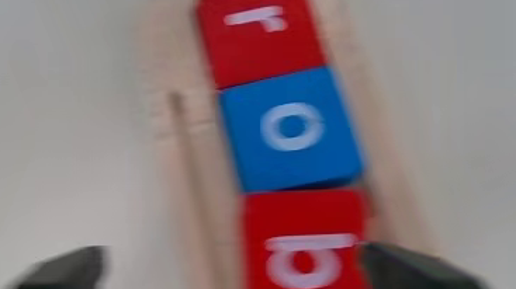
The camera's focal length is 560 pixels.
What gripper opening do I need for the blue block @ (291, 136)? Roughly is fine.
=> 3 cm
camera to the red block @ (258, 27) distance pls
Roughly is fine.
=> 16 cm
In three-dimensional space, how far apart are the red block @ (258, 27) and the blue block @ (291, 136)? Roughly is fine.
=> 4 cm
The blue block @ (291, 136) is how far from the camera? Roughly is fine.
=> 15 cm
